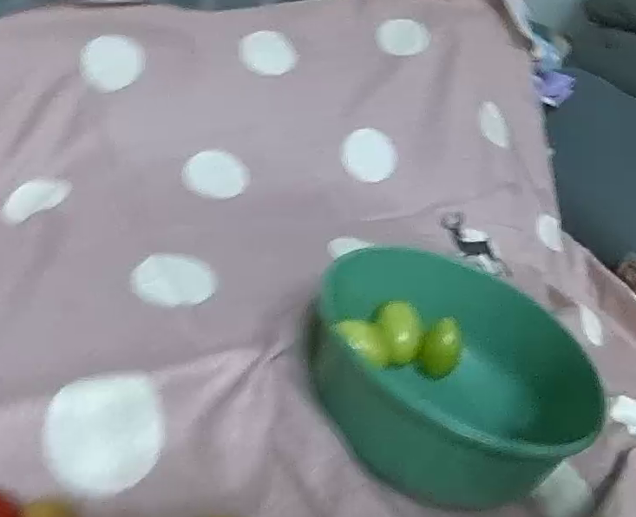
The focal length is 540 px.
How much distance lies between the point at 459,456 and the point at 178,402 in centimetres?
15.9

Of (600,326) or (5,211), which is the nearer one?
(5,211)

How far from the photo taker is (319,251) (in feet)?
1.737

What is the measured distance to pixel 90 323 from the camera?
13.80 inches

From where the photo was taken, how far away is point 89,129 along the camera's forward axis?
1.743 ft

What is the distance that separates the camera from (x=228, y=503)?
0.255m

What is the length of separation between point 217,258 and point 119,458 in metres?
0.234

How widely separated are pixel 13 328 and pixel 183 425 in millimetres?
146

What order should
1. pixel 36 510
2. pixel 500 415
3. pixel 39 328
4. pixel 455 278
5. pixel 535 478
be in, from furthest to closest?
pixel 455 278, pixel 500 415, pixel 39 328, pixel 535 478, pixel 36 510

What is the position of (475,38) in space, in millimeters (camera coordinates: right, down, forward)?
(236, -324, 708)

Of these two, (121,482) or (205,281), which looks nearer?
(121,482)

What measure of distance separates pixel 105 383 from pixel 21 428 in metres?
0.053

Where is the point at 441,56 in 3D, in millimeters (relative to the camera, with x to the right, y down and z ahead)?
(178, -284, 697)

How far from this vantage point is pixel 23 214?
44.8 centimetres

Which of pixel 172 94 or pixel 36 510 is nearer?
pixel 36 510

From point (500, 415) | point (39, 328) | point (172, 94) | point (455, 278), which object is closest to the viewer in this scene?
point (39, 328)

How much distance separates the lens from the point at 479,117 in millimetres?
694

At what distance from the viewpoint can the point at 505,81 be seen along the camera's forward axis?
71.9 centimetres

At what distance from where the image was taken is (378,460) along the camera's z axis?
28.0 cm

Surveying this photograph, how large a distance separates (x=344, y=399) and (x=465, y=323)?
0.174 metres

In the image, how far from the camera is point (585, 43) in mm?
1000

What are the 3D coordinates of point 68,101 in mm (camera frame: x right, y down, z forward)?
(-254, -182, 515)

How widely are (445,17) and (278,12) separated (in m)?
0.235
